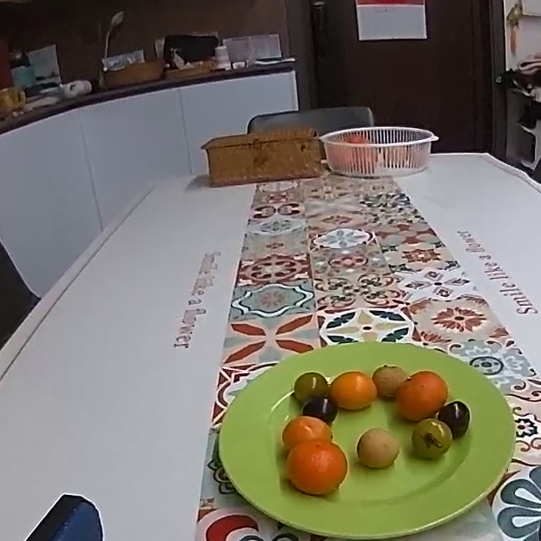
Which side of the orange at 319,462 is the green plate at 411,497 on in the image, left or right?
Answer: right
Should the tan round fruit at 377,446 go left or right if it is to be horizontally centred in this photo?
Answer: left
Based on the image, is the orange at 319,462 less than 7 centimeters across? (yes/no)
Answer: yes
